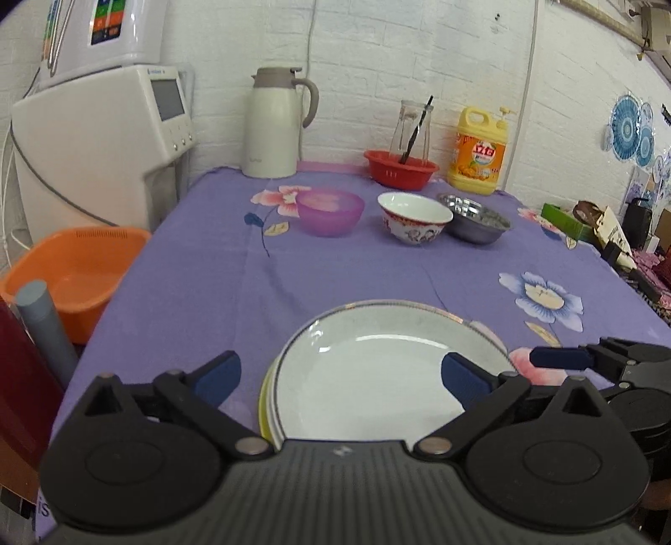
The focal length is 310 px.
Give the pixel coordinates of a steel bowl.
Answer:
(476, 218)

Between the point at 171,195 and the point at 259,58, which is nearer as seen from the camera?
the point at 259,58

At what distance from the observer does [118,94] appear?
15.61 inches

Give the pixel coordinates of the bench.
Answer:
(336,273)

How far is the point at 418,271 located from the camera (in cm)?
39.0

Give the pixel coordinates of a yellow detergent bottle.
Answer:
(478, 153)

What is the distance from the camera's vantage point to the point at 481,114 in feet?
2.325

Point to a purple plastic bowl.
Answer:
[330, 211]

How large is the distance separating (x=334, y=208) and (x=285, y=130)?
272 mm

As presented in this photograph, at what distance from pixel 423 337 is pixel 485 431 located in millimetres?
182

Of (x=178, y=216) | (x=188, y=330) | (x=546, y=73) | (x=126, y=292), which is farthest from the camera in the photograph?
(x=546, y=73)

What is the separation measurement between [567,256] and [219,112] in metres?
0.871

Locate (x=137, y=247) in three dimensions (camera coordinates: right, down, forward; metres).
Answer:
(-0.433, -0.063, 0.543)

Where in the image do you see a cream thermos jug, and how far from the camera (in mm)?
(275,124), 601 mm

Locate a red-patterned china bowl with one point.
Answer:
(414, 217)

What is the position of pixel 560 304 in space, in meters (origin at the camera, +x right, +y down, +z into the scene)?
(0.300, 0.037, 0.363)

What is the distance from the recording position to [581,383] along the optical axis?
0.074m

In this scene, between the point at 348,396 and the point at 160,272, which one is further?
the point at 160,272

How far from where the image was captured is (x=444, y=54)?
0.668m

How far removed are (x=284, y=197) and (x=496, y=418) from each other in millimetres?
546

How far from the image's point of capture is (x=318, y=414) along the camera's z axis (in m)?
0.186

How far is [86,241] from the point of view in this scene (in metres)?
0.520

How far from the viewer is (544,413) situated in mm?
64
